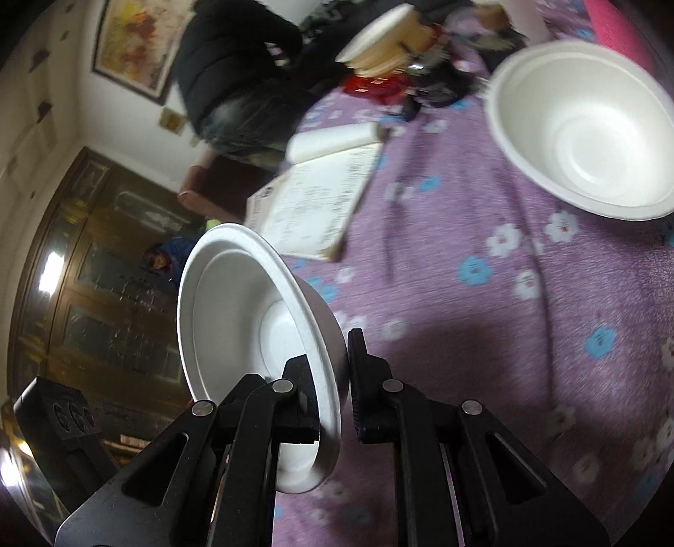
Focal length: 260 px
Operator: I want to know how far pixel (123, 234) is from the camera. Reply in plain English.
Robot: Around 86 in.
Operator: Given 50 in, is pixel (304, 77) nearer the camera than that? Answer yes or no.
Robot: Yes.
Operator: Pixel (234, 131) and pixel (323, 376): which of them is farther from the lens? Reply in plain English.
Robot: It's pixel (234, 131).
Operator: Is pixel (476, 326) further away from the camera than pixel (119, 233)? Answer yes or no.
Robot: No.
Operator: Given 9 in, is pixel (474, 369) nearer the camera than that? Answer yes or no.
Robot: Yes.
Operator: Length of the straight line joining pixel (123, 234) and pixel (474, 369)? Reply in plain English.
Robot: Around 127 in, point to point.
